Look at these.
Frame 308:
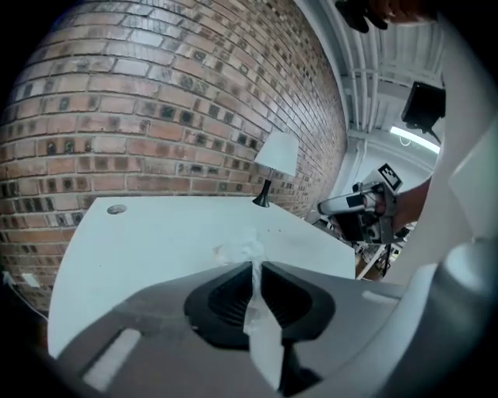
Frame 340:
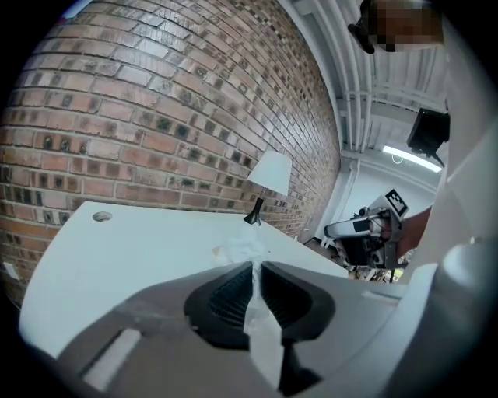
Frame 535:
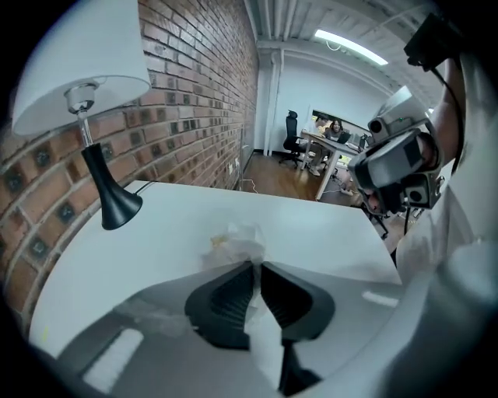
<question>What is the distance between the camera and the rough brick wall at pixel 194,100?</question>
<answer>421 mm.</answer>
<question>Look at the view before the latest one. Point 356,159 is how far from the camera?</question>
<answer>2186 mm.</answer>
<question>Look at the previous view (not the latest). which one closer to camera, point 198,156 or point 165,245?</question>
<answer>Point 165,245.</answer>
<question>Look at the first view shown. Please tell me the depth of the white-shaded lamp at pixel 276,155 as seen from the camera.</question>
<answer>475 mm.</answer>
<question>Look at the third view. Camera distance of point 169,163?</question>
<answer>390 mm.</answer>
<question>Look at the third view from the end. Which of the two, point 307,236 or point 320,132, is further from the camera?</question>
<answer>Point 320,132.</answer>
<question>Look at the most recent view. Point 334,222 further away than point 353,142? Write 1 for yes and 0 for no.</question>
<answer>0</answer>
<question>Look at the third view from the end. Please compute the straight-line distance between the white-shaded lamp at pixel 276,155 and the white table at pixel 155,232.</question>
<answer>493 mm.</answer>
